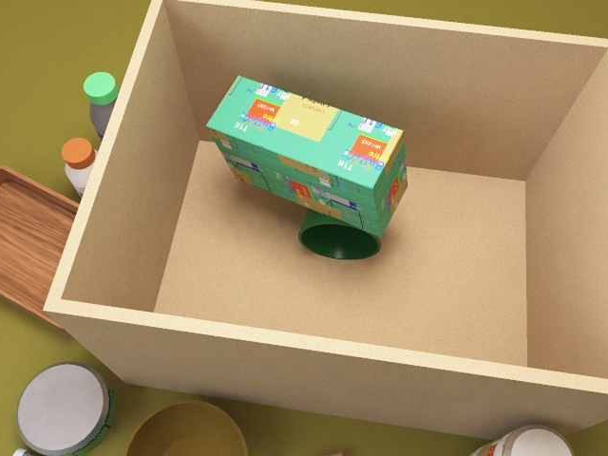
### At what distance from the camera does the surface at (264, 131) appear, in inches? Digits only.
21.2

### Is distance camera to the box at (312, 153) smaller than 30 in?
yes

### closest to cam between the surface at (75, 207) and the can at (66, 409)?
can at (66, 409)

### Please report the distance between the lens and the surface at (173, 441). Give it in inches. Digits only.
23.0

### Report the depth value at the surface at (189, 176). Give it in inches. Digits only.
28.1

### Along the viewing direction, how far away is the surface at (313, 88), in inches? Digits only.
24.5

